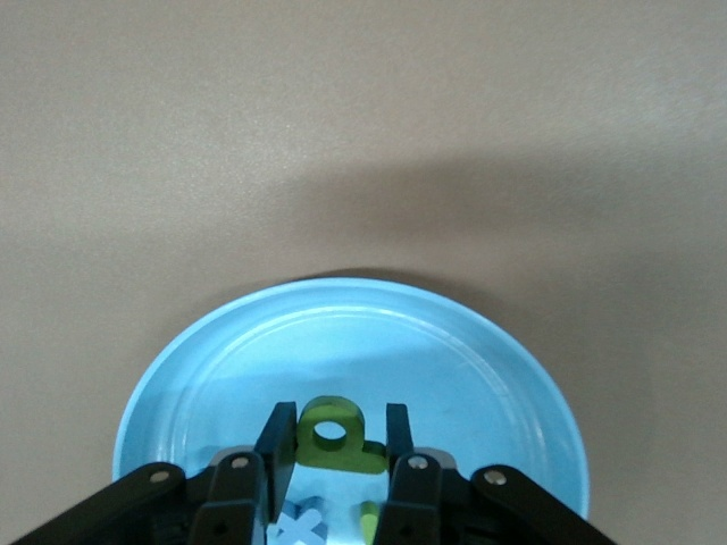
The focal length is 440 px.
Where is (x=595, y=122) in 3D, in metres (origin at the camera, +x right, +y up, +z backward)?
(0.091, 0.062, -0.174)

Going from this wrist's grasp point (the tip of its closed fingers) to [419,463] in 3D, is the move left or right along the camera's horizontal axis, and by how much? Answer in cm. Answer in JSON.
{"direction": "right", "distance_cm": 2.4}

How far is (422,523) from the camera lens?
0.284 feet

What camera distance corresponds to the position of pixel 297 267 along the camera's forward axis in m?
0.191

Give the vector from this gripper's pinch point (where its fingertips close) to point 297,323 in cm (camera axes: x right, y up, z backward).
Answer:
(-2.0, 4.3, -2.4)

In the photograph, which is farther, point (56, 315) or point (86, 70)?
point (56, 315)

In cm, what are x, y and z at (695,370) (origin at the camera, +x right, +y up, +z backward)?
(14.6, -4.2, -19.4)

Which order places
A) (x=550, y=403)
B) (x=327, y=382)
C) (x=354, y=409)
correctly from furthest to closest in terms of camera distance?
(x=327, y=382) > (x=550, y=403) > (x=354, y=409)

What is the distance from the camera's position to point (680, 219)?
18.1cm

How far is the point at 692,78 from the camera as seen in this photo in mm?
169

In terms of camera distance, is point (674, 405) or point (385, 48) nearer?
point (385, 48)

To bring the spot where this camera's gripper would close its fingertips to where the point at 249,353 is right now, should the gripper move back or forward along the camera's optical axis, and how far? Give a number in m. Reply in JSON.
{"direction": "forward", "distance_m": 0.028}

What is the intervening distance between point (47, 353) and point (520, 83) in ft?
0.787

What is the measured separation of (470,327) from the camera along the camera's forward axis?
0.173 metres

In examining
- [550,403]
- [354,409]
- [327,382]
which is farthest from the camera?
[327,382]

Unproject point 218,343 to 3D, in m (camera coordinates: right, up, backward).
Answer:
(-0.063, -0.028, -0.188)

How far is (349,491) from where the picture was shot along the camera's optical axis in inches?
8.19

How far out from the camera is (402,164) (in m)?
0.180

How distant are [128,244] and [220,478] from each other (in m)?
0.124

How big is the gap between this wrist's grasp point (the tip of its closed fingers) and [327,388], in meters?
0.036

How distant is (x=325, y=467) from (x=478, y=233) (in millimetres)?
109

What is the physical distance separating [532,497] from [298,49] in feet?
0.561

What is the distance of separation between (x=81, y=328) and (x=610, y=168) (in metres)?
0.241

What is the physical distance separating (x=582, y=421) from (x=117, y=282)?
0.220 meters

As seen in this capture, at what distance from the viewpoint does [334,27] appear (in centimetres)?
17.0

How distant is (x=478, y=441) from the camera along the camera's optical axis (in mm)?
199
